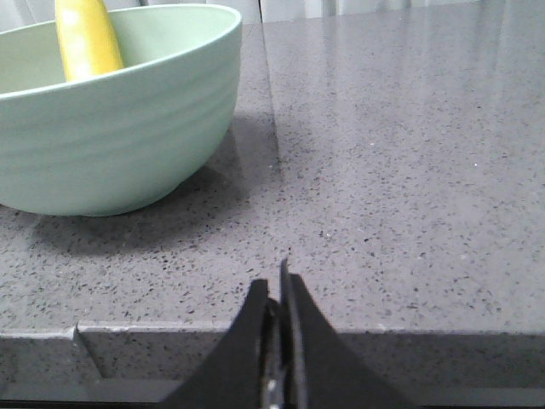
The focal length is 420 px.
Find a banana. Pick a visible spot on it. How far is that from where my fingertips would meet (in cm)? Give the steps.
Where the fingertips would meet: at (280, 309), depth ≈ 11.7 cm
Banana: at (86, 38), depth ≈ 28.7 cm
Ahead = object depth - fingertip depth = 28.7 - 11.7 = 17.0 cm
Right of the fingertips ≈ -12.8 cm
Down from the fingertips ≈ -13.8 cm
Distance = √(ahead² + right² + down²) = √(17.0² + (-12.8)² + (-13.8)²) = 25.4 cm
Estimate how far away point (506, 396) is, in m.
0.181
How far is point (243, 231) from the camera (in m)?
0.237
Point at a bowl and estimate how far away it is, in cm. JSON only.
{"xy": [111, 128], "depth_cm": 18.4}
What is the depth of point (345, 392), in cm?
6.4
